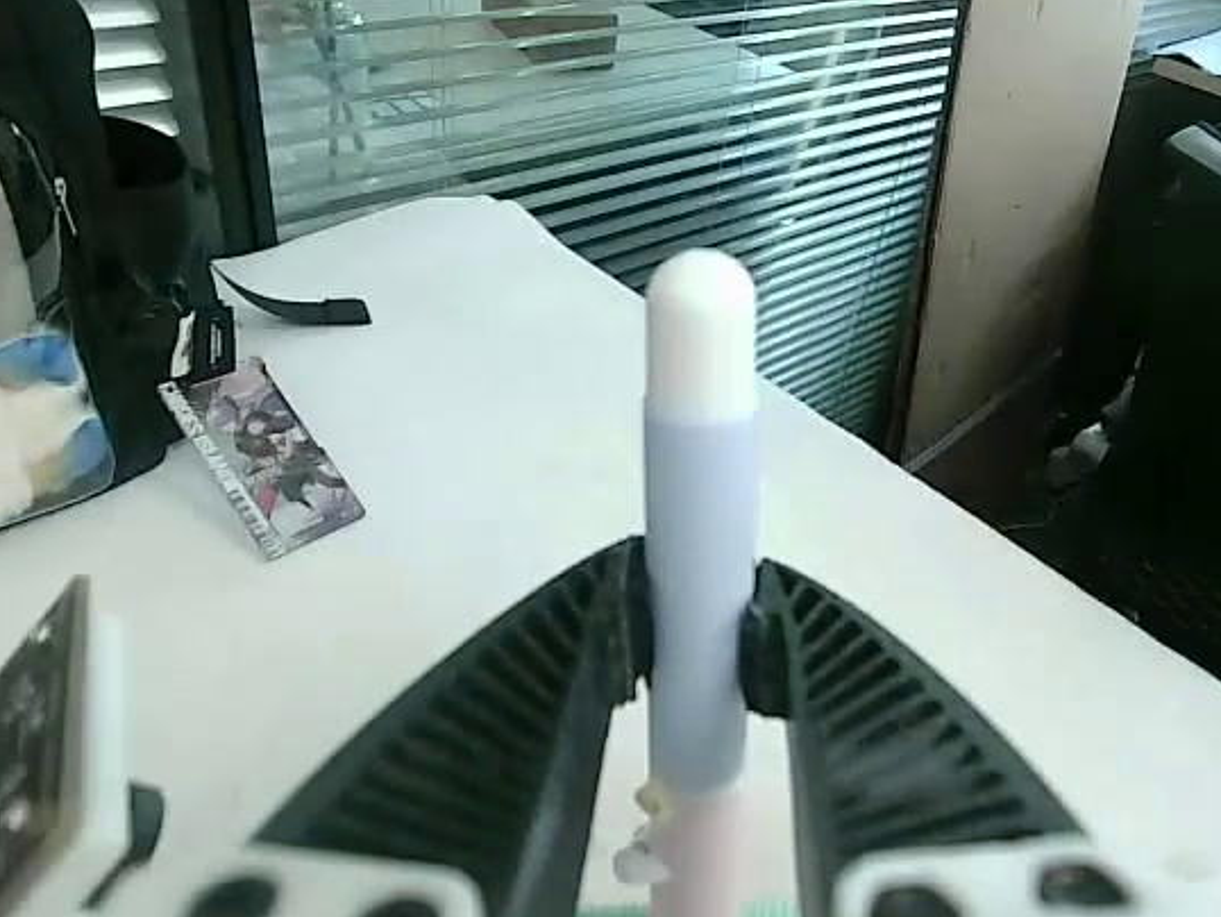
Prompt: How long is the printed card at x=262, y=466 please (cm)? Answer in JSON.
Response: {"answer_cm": 7.9}

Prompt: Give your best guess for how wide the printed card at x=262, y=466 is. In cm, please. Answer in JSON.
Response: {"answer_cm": 4.2}

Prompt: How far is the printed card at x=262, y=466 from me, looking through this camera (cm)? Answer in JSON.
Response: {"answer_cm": 42.2}

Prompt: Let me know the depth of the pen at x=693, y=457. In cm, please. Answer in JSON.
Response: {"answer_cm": 12.2}

